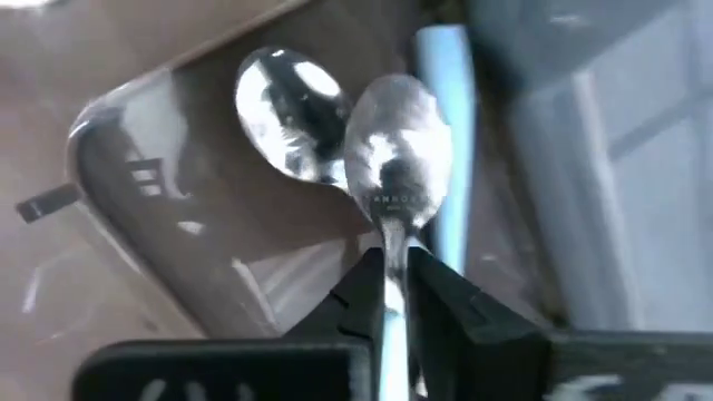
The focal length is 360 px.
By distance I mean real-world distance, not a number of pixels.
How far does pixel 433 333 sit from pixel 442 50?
8.4 cm

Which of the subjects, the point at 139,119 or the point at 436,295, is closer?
the point at 436,295

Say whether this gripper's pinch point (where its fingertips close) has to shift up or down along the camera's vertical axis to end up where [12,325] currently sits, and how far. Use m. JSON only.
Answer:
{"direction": "down", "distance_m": 0.019}

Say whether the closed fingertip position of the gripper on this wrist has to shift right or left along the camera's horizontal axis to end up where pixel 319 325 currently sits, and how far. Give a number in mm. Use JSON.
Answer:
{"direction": "left", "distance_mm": 18}

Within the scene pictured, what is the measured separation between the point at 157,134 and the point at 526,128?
12.5 cm

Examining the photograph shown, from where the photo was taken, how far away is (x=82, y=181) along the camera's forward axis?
0.10 meters

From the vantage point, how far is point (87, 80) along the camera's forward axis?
9.9 cm

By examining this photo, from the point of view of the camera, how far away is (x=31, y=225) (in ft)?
0.34

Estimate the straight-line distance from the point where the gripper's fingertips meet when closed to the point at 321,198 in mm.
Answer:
35

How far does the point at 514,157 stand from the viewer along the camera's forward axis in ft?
0.45

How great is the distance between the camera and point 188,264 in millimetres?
118

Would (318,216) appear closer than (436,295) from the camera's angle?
No

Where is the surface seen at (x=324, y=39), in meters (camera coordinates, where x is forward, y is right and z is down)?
(0.111, -0.012, -0.050)

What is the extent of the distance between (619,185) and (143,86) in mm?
181

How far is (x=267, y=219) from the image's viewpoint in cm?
12.2

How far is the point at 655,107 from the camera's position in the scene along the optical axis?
0.480 ft

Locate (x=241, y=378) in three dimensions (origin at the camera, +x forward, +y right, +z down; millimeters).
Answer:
(35, -12, 17)

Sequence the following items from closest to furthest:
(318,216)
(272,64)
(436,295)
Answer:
1. (436,295)
2. (272,64)
3. (318,216)

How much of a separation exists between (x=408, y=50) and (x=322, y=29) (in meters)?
0.03

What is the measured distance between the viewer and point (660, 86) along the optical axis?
0.14m

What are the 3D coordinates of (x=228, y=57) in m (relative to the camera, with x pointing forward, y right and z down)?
(0.106, -0.039, -0.043)

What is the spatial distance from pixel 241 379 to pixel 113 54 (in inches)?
4.09

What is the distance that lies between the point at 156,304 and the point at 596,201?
17.3 cm

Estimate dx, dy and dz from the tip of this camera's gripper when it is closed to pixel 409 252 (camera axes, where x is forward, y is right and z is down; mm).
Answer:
(-9, 2, -5)

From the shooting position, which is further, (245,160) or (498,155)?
(498,155)

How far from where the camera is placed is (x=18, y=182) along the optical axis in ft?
0.33

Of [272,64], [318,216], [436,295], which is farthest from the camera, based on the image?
[318,216]
